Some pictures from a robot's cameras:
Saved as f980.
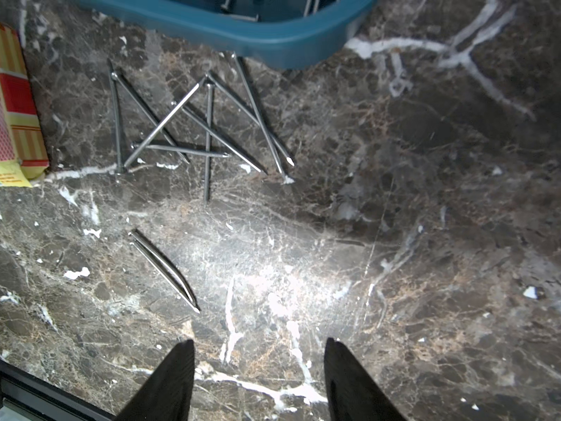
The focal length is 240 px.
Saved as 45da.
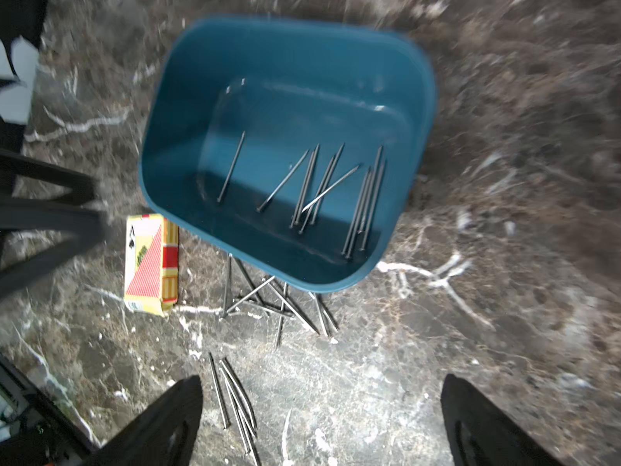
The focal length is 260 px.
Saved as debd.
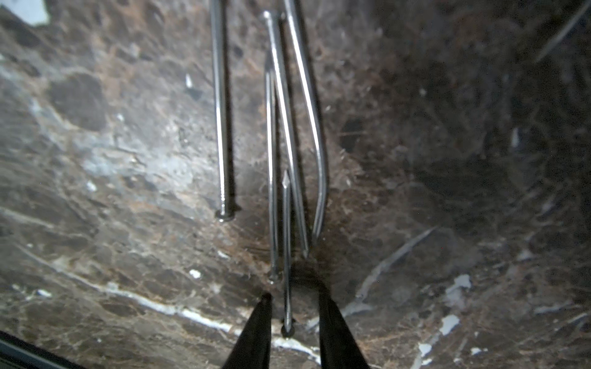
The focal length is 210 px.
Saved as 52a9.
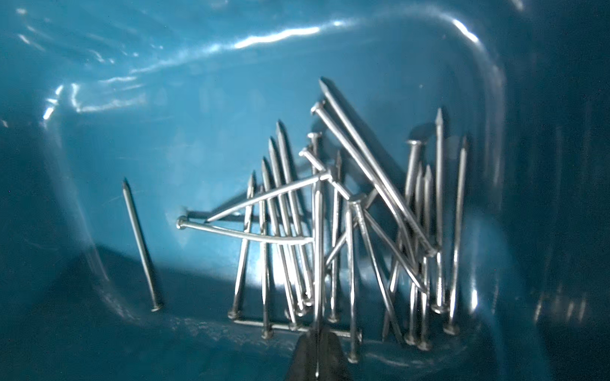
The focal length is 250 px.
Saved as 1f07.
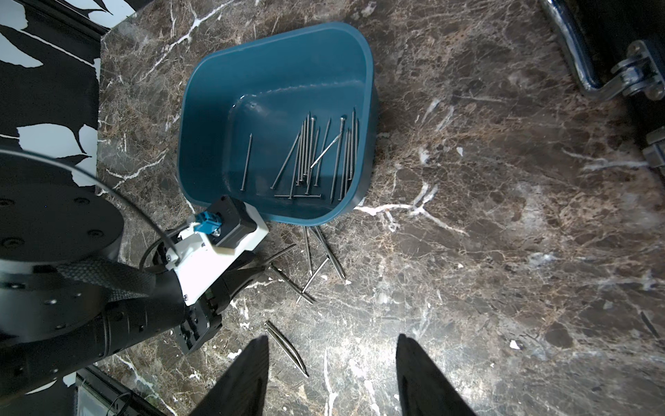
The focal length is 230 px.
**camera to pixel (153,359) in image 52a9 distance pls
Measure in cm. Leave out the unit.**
14.5

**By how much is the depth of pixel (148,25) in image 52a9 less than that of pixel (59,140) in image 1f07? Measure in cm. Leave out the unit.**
42.6

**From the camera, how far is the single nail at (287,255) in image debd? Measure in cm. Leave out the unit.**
8.2

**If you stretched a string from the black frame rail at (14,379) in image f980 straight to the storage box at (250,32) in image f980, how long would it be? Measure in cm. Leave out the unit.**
40.6

